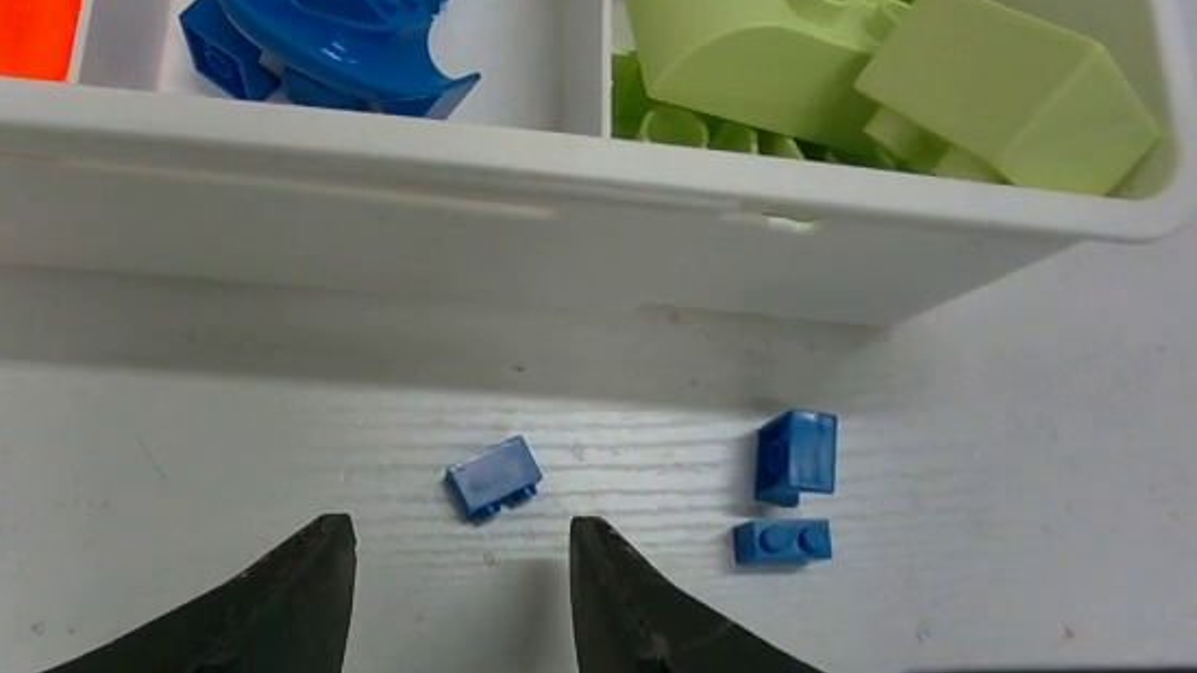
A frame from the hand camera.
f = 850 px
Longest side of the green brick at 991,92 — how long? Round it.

0.04 m

